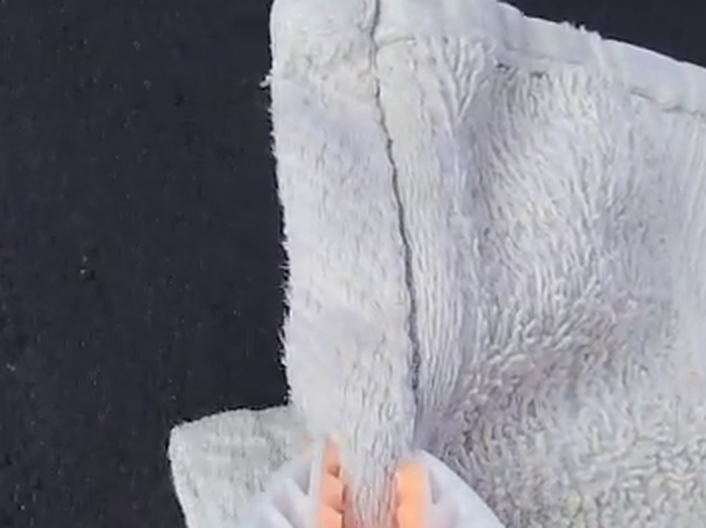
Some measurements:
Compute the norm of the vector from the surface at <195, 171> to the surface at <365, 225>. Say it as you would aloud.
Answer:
two inches
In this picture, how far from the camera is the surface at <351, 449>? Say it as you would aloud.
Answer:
five inches
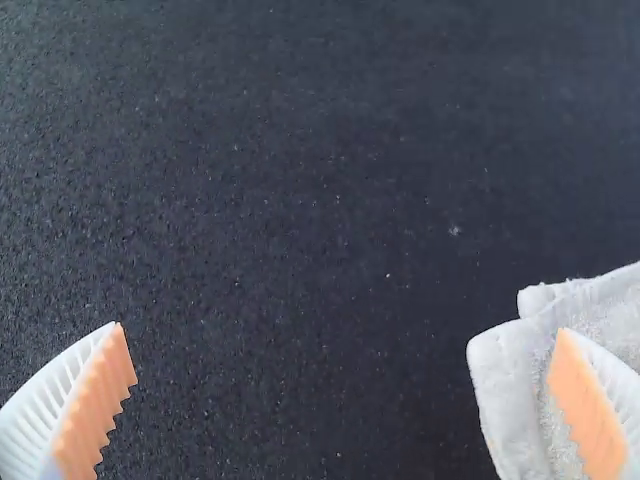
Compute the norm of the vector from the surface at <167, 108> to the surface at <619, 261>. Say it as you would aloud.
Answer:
nine inches
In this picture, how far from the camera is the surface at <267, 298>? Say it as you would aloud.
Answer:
eight inches
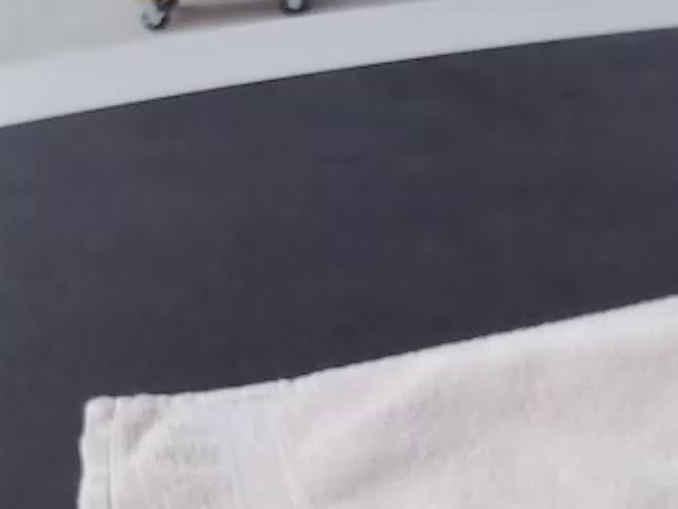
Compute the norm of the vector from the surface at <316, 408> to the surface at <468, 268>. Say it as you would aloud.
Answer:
six inches
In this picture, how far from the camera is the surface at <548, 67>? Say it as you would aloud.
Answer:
thirty-five inches
